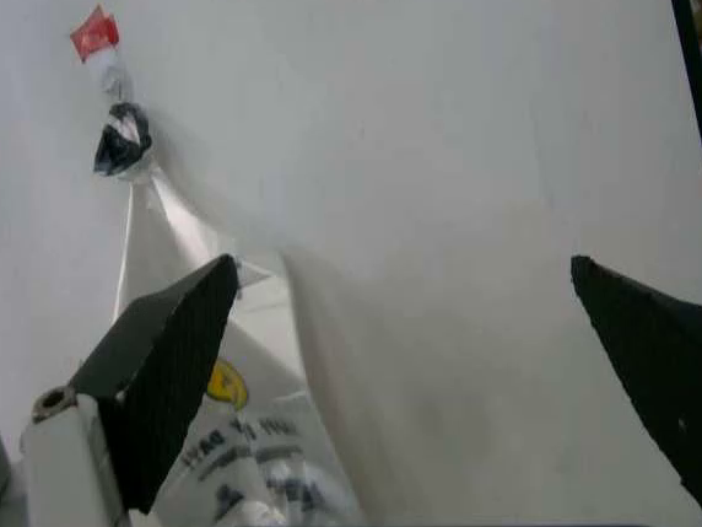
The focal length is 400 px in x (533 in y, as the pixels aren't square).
At what distance from the camera does the spot at pixel <109, 71> appear?
Approximately 17.7 inches
Depth of the spot at pixel <274, 275> from the viewer?
Approximately 15.9 inches
What depth does the camera see the spot at pixel <253, 167> at?
Approximately 17.1 inches
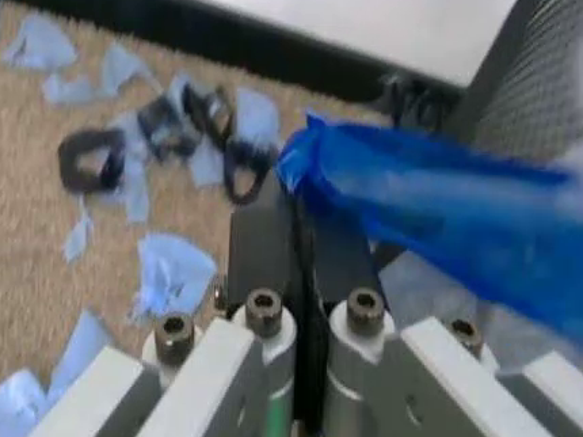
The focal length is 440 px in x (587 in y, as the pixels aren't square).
At what distance from the camera does the spot at pixel <427, 220> appear?
Approximately 4.4 inches
Depth of the spot at pixel <392, 383> from the viewer?
Approximately 3.2 inches
What depth does the camera see the spot at pixel <148, 211> at?
Approximately 13.8 inches
